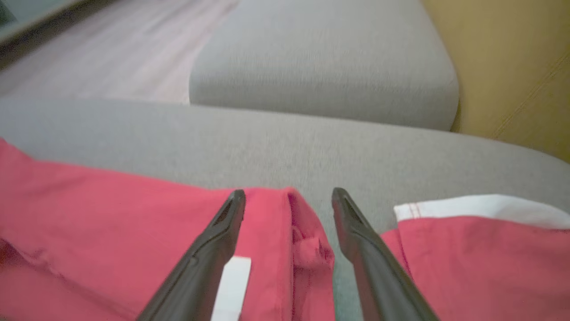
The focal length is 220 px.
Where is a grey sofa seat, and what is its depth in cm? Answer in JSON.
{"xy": [331, 58], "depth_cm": 41.1}
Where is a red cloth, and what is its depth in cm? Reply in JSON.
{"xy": [103, 226], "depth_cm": 17.9}
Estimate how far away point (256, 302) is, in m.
0.141
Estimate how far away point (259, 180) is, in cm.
22.6
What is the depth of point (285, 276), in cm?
13.7
